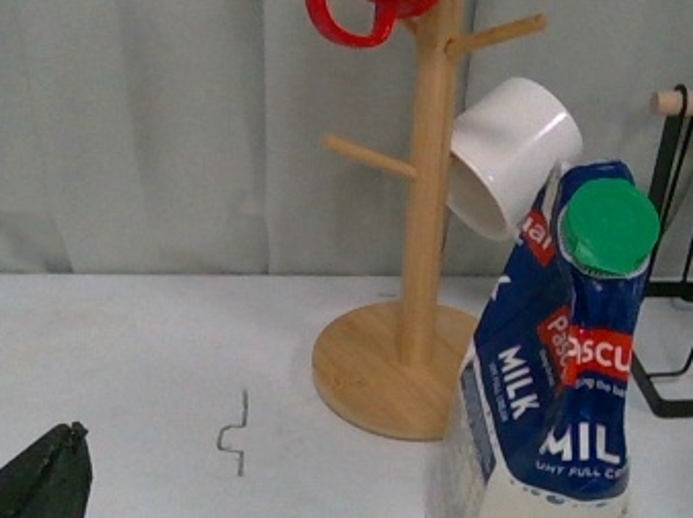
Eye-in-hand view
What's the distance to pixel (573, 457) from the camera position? 27.5 centimetres
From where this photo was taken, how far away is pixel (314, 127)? 51.4 centimetres
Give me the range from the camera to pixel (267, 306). 57.8 centimetres
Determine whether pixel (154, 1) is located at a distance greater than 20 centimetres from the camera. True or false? true
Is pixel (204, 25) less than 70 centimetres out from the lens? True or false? true
